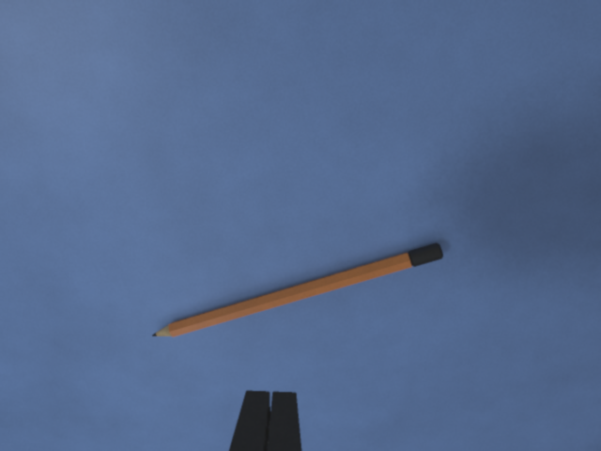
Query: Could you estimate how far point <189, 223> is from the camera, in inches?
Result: Maybe 8.3in.
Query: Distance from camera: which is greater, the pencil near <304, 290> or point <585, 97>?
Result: The pencil near <304, 290> lies farther out.
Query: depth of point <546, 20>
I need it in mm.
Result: 170mm from the camera.
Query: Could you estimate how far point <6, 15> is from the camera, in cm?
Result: Approximately 16.7cm.
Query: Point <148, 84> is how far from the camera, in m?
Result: Point <148, 84> sits about 0.180m away.
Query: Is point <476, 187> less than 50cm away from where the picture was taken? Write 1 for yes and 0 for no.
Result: 1
